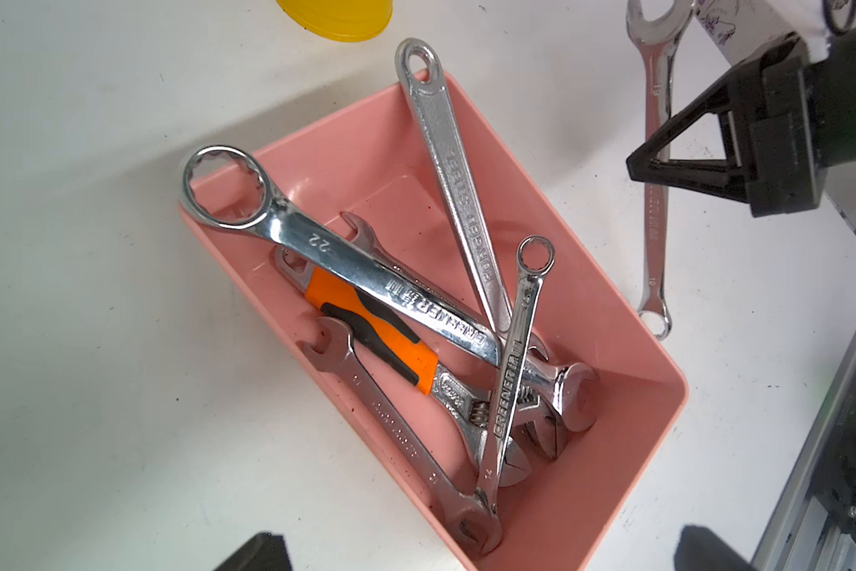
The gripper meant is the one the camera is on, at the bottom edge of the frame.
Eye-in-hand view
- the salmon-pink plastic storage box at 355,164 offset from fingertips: 7.9 cm to the left; 5.2 cm up; 20.0 cm forward.
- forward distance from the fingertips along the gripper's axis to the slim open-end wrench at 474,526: 10.6 cm.
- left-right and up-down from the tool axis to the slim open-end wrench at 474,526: 0.7 cm to the left; 13.0 cm down.
